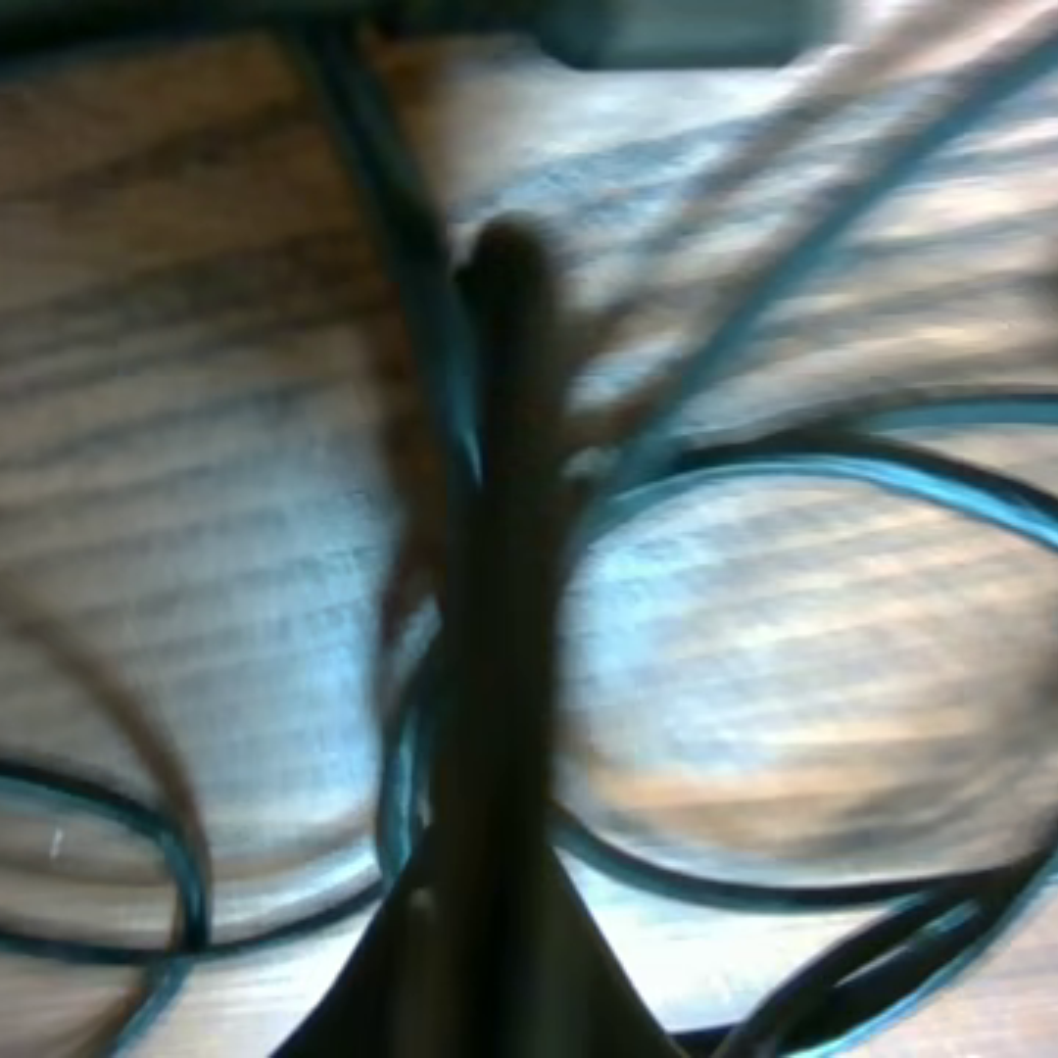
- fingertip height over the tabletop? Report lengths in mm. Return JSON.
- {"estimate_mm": 29}
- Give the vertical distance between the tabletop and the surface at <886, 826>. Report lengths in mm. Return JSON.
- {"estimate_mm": 0}
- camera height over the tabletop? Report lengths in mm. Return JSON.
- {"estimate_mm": 86}
